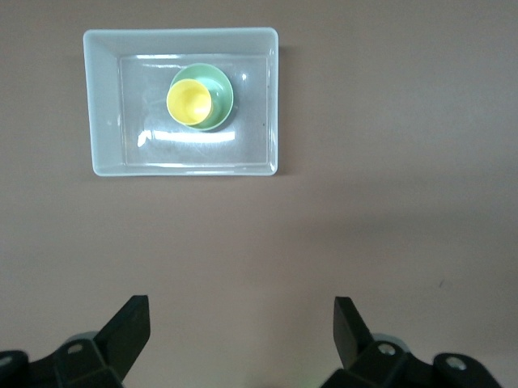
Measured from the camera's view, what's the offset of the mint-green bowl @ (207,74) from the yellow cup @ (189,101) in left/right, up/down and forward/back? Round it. 1 in to the right, 3 in up and 2 in forward
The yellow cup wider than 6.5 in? No
